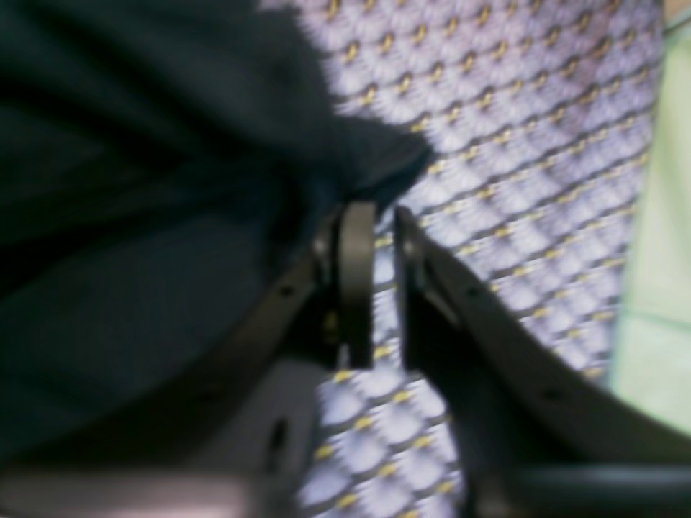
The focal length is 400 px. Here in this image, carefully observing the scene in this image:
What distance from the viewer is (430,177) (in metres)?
0.246

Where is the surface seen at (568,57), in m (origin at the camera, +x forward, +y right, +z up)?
(0.285, 0.170, 0.154)

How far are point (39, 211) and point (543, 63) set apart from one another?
0.320m

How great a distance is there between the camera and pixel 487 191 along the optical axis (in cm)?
25.7

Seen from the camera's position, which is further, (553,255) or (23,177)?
(553,255)

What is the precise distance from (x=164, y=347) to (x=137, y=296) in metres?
0.027

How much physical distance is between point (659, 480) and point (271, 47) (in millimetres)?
247

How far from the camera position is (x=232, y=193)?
209 mm

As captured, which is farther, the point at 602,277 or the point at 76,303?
the point at 602,277

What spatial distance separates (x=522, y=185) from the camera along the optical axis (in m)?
0.264

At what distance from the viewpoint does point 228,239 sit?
0.210 m

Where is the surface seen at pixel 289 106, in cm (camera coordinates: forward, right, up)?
(22.1, -3.0, 8.4)

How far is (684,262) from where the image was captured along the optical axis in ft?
1.009

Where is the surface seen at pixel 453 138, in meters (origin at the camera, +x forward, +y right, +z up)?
(0.253, 0.071, 0.079)

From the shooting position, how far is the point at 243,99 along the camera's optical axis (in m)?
0.211

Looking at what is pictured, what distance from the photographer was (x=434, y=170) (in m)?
0.247

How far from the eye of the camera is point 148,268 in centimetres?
20.0

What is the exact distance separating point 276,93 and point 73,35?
0.305 ft

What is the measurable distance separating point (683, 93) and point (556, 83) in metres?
0.143

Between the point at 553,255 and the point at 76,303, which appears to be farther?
the point at 553,255

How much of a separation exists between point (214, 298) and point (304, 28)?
16.3 centimetres
